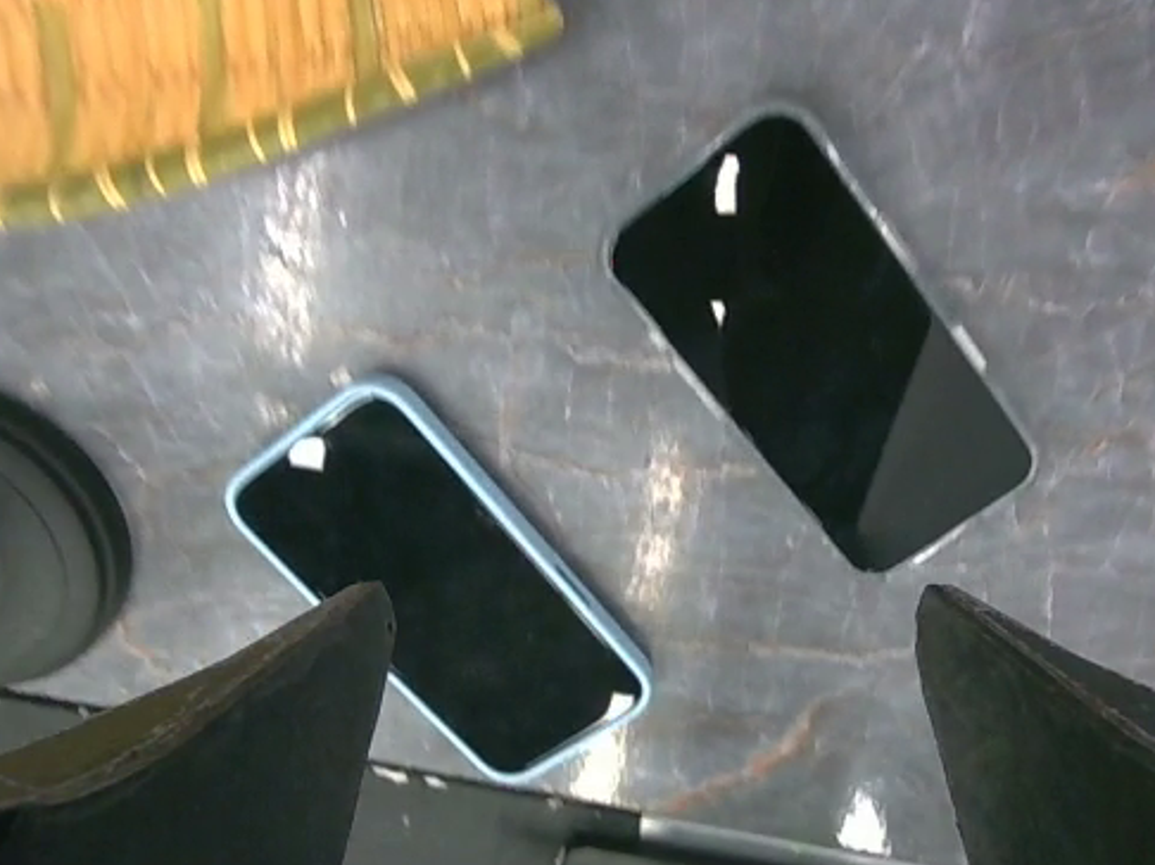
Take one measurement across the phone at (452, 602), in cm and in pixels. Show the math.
True span ≈ 14.9 cm
Edge pixels: (298, 427), (579, 746)
Span in pixels = sqrt((579 - 298)^2 + (746 - 427)^2) = 425 px
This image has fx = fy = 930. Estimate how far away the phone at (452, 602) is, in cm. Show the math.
Distance = focal length * true span / span in pixels = 930 * 14.9 / 425 = 32.6 cm
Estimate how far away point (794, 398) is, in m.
0.291
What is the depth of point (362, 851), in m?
0.371
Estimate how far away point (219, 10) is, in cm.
24.1
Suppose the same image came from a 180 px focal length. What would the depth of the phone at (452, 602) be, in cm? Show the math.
Distance = focal length * true span / span in pixels = 180 * 14.9 / 425 = 6.3 cm
